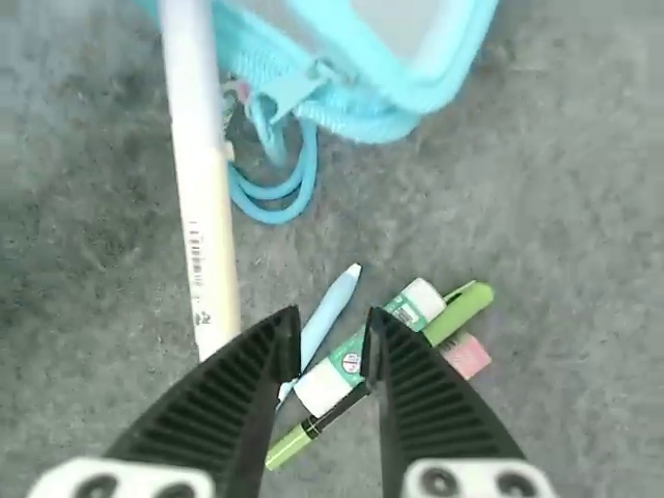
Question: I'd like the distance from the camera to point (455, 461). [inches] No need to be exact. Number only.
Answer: 3

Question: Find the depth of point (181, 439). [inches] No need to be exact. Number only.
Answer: 3

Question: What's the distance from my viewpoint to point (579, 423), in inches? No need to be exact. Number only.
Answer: 10

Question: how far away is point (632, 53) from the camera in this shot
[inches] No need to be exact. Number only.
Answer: 9

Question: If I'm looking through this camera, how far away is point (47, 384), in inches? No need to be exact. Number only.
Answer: 8

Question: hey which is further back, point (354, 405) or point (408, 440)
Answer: point (354, 405)

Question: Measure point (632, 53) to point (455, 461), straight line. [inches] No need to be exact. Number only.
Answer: 10

